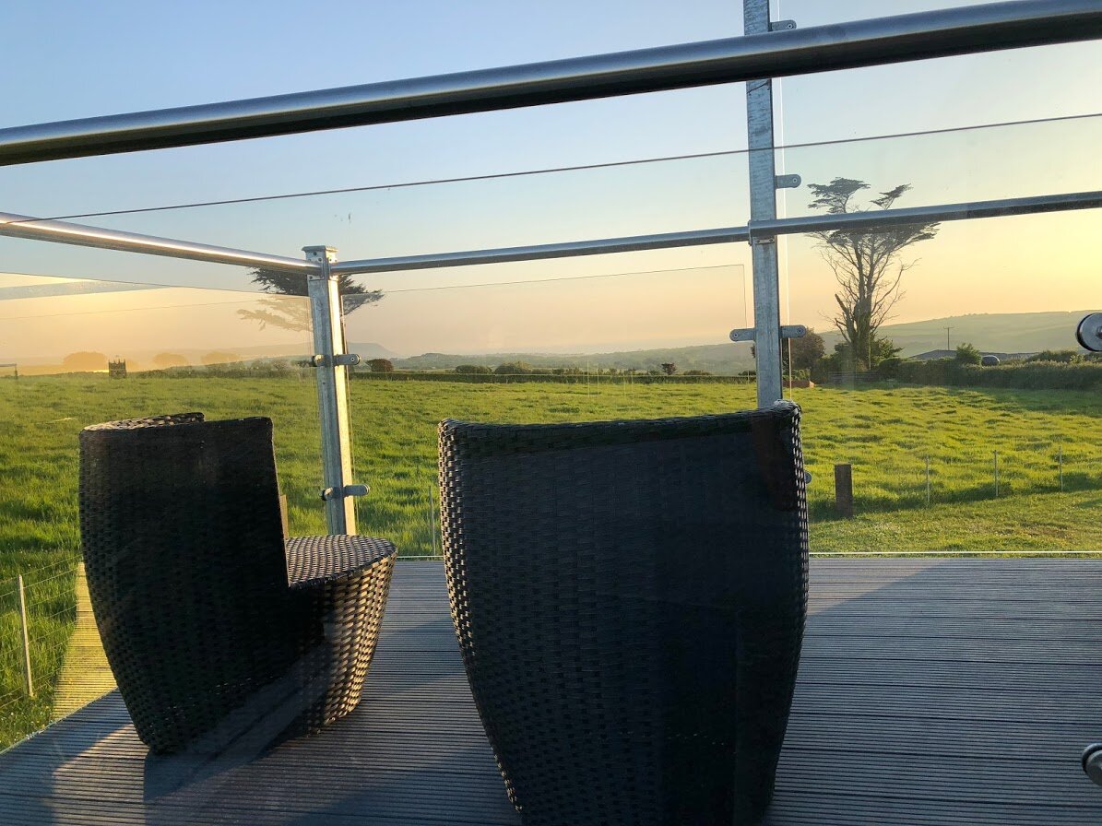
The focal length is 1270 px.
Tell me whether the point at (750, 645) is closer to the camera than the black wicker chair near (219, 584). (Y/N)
Y

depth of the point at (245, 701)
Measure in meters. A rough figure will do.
roughly 2.81 meters

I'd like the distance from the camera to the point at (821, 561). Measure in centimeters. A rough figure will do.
roughly 275 centimeters

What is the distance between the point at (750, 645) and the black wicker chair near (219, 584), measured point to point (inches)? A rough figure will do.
roughly 49 inches

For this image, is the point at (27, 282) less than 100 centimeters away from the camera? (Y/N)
N

